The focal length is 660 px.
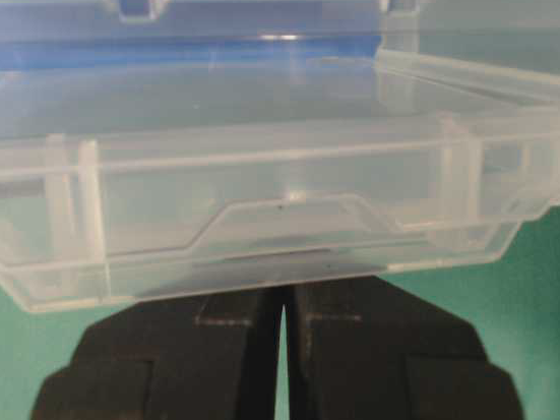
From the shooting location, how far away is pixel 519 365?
339mm

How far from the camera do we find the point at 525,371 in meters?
0.34

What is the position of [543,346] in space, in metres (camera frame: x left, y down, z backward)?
(-0.135, 0.070, -0.339)

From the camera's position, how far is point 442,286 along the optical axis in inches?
12.36

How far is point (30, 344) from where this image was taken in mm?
280

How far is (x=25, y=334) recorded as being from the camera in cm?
27.8

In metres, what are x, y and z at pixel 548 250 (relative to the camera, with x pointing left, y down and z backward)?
(-0.132, 0.020, -0.323)

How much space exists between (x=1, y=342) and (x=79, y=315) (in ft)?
0.11

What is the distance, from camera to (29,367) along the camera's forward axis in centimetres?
28.3

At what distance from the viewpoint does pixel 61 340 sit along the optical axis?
0.924 feet

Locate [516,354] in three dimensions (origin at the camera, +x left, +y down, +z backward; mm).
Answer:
(-121, 74, -337)

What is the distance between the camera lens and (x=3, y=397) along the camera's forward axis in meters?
0.28

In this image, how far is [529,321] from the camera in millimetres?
332
